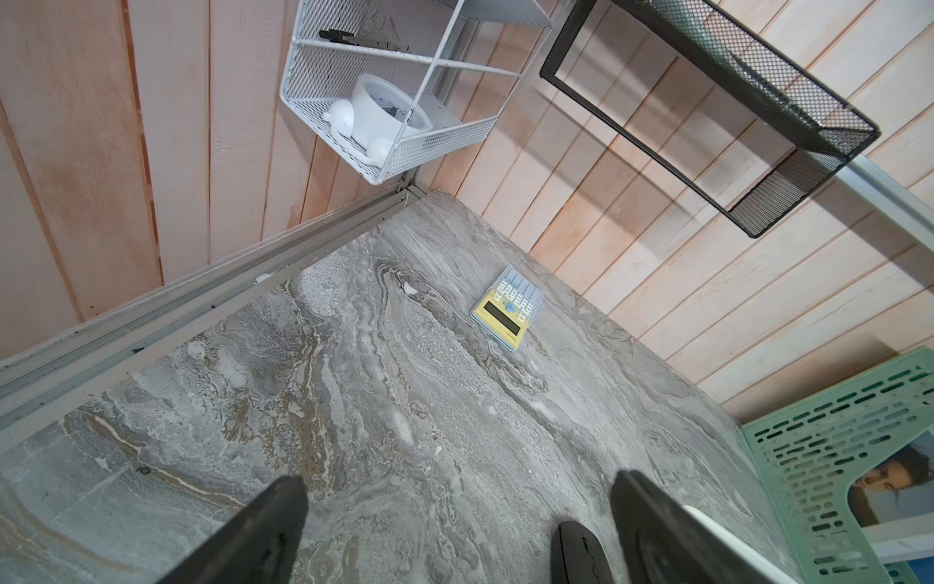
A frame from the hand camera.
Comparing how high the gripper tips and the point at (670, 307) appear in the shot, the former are lower.
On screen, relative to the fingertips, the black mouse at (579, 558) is lower.
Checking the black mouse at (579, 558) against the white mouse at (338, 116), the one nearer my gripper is the black mouse.
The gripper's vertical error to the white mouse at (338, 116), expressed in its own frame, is 92 mm up.
